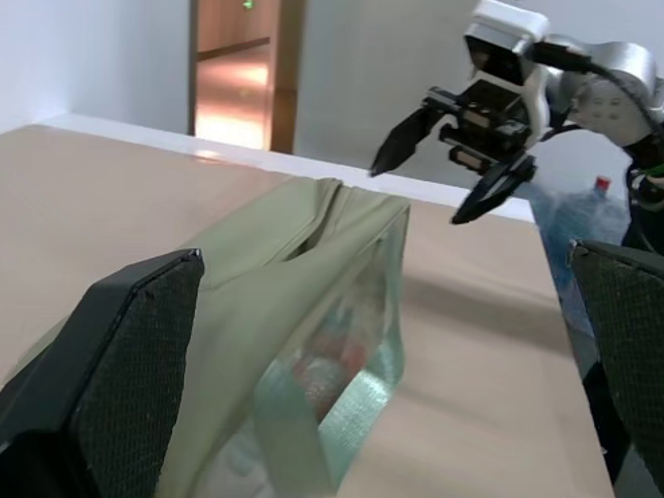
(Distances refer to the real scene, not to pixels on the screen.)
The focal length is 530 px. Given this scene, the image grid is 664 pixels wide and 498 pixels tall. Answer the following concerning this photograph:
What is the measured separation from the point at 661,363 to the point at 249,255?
0.624 feet

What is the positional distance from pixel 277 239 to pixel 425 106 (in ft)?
0.60

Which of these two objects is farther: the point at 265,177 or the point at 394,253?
the point at 265,177

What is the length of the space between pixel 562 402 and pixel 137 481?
38.1 centimetres

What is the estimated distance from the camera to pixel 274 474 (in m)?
0.23

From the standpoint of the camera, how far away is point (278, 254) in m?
0.25

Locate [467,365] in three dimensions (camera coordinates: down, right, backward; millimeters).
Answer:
(90, 105, -411)

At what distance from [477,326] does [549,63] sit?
0.23m

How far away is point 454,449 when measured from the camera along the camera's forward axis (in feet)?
1.11

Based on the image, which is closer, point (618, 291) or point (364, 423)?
point (618, 291)

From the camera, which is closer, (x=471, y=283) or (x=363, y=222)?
(x=363, y=222)

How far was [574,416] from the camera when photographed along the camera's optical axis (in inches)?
14.79

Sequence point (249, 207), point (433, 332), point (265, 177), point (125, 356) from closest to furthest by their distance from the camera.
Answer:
point (125, 356) → point (249, 207) → point (433, 332) → point (265, 177)

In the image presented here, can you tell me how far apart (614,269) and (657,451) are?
0.03 meters

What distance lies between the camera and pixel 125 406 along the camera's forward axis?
0.226 feet

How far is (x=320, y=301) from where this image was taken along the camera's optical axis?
0.23 meters

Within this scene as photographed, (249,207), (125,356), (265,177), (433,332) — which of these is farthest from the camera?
(265,177)

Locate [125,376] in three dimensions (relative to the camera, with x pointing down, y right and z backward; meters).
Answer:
(0.016, -0.027, -0.069)

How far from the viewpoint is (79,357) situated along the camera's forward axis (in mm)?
64

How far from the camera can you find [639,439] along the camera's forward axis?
81 millimetres

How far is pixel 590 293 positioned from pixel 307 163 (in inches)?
29.29

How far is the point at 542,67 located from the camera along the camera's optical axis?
0.34 metres

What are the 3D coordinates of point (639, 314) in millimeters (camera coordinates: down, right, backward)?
(10, 46, -79)
